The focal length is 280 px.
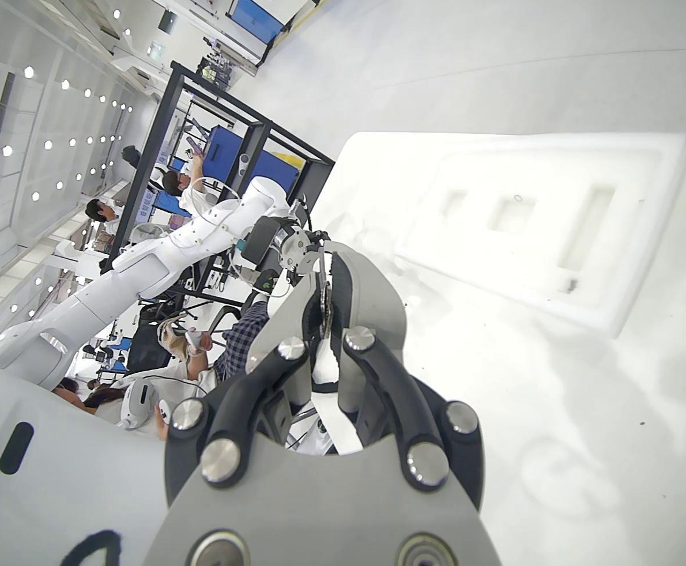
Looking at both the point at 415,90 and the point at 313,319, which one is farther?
the point at 415,90

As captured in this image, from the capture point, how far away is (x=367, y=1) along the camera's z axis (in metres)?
2.30

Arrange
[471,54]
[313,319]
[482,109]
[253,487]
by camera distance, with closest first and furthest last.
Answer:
[253,487] → [313,319] → [482,109] → [471,54]

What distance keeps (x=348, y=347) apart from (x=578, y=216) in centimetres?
34.2

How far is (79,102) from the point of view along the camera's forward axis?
4.04 meters

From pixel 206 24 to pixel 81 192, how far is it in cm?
387.2

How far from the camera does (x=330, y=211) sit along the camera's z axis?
2.436 ft

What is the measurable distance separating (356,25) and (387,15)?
51.8cm

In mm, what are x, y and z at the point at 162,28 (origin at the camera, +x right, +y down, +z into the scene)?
(-3094, -4350, 4116)

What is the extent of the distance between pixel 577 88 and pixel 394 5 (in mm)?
1850

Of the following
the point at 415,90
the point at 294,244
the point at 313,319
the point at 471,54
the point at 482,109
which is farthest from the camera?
the point at 415,90

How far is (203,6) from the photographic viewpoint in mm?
3477

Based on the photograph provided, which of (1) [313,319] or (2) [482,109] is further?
(2) [482,109]

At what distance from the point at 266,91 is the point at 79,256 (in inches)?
163.56

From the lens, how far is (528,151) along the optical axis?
13.61 inches

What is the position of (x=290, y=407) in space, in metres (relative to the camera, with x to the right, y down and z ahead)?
(-0.017, 0.038, 0.086)

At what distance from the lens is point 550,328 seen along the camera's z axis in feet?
1.03

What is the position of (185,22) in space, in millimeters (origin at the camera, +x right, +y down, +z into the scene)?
(-2643, -4356, 4062)

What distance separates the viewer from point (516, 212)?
1.137 feet

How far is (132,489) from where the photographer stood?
0.36 meters

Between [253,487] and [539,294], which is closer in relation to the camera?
[253,487]

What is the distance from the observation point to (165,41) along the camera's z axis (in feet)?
13.96

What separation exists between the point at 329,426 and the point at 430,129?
1.39m
